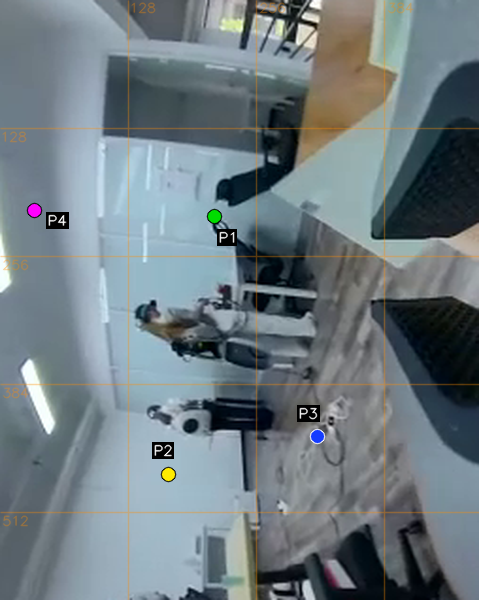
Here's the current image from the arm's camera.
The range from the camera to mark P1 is 3.11 m.
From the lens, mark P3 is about 2.24 m away.
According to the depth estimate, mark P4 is 2.87 m from the camera.
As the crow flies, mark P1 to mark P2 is 3.96 m.
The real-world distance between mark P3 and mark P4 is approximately 3.86 m.
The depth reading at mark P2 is 4.15 m.
